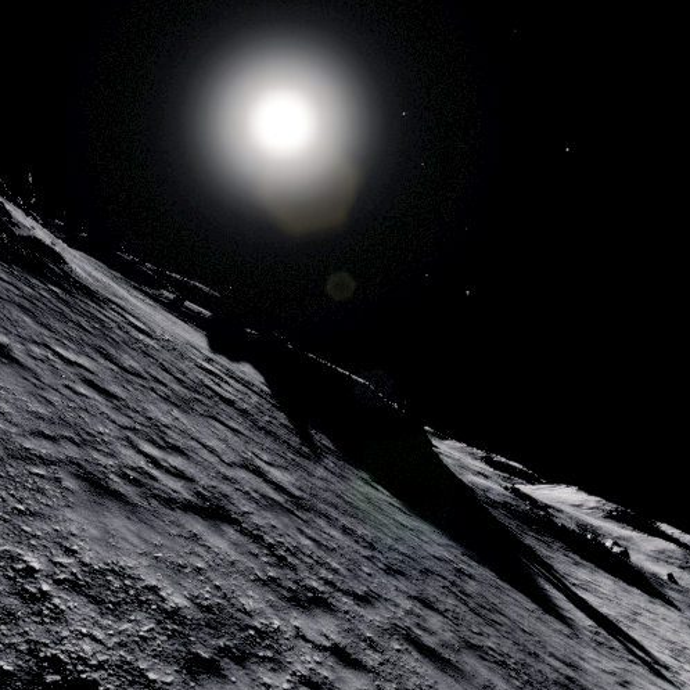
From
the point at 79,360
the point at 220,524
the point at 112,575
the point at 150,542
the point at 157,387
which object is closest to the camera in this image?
the point at 112,575

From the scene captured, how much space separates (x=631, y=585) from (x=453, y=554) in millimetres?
38681

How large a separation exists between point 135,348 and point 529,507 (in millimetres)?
50378

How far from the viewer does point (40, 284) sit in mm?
15307

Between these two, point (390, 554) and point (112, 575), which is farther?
point (390, 554)

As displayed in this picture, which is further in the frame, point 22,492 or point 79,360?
point 79,360

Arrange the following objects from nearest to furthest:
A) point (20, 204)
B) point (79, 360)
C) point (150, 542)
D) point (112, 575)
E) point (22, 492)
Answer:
point (112, 575)
point (22, 492)
point (150, 542)
point (79, 360)
point (20, 204)

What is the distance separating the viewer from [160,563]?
18.4 ft

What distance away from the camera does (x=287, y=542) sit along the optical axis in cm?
832

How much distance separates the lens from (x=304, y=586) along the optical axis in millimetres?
7180

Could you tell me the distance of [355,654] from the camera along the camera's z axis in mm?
6294

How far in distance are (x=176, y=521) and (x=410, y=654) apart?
14.0ft

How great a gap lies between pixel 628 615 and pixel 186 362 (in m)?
27.7

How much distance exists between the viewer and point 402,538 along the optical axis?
527 inches

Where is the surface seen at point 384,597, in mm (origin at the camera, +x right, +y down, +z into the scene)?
(769, 4836, 8640)

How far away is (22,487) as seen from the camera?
5.38m

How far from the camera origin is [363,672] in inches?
237

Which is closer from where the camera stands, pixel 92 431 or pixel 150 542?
pixel 150 542

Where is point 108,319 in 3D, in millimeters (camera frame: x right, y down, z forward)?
(-8834, -964, 16811)

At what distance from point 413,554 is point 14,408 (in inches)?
399

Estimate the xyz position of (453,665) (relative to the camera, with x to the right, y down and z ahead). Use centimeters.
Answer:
(187, 548, 773)

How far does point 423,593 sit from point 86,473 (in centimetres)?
756

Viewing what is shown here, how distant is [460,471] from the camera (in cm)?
5880
